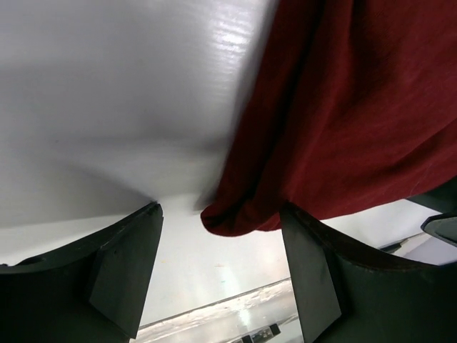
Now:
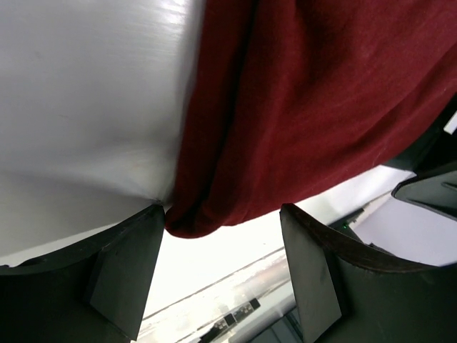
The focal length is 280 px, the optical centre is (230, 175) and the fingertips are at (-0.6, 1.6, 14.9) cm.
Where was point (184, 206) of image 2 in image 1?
[228, 203]
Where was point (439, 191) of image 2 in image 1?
out of view
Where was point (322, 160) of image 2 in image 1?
[358, 178]
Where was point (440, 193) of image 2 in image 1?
out of view
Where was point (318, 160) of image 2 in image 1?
[354, 178]
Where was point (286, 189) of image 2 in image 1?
[320, 202]
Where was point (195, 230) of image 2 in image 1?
[234, 228]
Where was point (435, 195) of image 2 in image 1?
out of view
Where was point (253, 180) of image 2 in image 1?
[292, 188]
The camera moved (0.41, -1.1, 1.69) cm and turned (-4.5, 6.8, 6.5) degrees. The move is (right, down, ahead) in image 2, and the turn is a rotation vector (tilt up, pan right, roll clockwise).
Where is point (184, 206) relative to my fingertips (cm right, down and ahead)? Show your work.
Same point in image 1: (228, 203)
Lens distortion: small
Corrected for the turn = (228, 203) rotated by (4.5, -6.8, -6.5) degrees = (197, 183)
Disparity in y = 183 - 206 = -23 px
Pixels from centre = 183 - 175 = 8 px
Depth = (focal length * move down - pixels from centre * move ahead) / disparity = (280 * (-1.1) - 8 * 1.69) / (-23) = (-308 - 13.52) / (-23) = -321.52 / (-23) = 14.0 cm
Right of the camera = (x - centre x) * depth / focal length = (184 - 230) * 14.0 / 280 = -2.3 cm
Down from the camera = (y - centre y) * depth / focal length = (206 - 175) * 14.0 / 280 = 1.6 cm
Offset = (right, down, depth) - fingertips = (-2.3, 1.6, 14.0) - (-0.6, 1.6, 14.9) = (-1.7, 0.0, -0.9) cm
Would the fingertips close on that exact spot? yes
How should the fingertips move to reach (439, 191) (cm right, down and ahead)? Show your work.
Same point in image 1: out of view, so can't triangulate
Depth by eye ≈ 21.7 cm
Right of the camera ≈ 16.4 cm
Down from the camera ≈ 1.3 cm
Offset = (right, down, depth) - fingertips = (16.4, 1.3, 21.7) - (-0.6, 1.6, 14.9) = (17.0, -0.3, 6.8) cm
Would the fingertips close on that exact spot? no
